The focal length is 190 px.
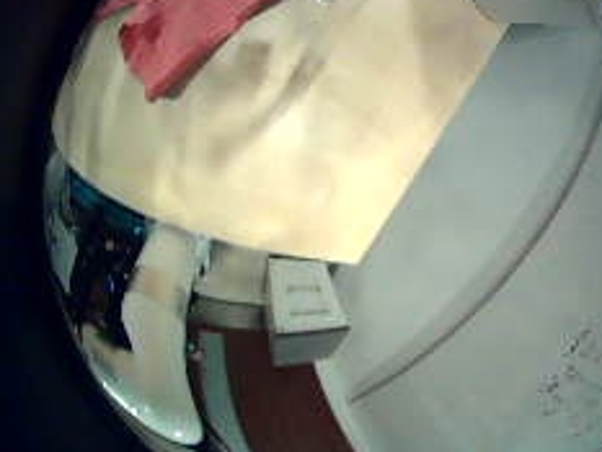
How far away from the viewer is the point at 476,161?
48.9 cm

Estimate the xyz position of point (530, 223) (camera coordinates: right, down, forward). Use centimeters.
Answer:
(65.5, 2.8, 29.8)

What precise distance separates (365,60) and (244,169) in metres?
0.206

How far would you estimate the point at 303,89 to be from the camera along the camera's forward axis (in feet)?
0.667

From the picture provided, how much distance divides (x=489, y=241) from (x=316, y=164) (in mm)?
628

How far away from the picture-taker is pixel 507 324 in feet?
1.102

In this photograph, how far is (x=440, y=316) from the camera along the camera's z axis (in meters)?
0.593

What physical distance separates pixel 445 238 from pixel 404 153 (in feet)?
1.818

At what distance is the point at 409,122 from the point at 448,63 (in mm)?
119

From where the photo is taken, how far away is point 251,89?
201mm

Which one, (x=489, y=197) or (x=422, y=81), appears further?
(x=489, y=197)

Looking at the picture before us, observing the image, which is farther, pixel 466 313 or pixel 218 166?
pixel 466 313

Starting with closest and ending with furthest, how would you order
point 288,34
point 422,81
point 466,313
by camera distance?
point 288,34
point 422,81
point 466,313

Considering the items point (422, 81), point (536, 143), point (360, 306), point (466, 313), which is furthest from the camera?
point (360, 306)

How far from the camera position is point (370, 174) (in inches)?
10.95

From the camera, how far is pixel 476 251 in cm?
47.9

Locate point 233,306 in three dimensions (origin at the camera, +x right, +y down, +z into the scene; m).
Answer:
(-0.614, 0.674, 1.717)

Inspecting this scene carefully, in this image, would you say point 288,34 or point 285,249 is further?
point 285,249

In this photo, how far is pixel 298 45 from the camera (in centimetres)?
17.1

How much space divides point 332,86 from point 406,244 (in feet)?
2.623

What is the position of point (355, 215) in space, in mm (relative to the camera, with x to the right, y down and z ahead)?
(89, -16, 323)

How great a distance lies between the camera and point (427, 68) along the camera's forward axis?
174mm

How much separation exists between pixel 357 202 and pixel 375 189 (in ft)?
0.121
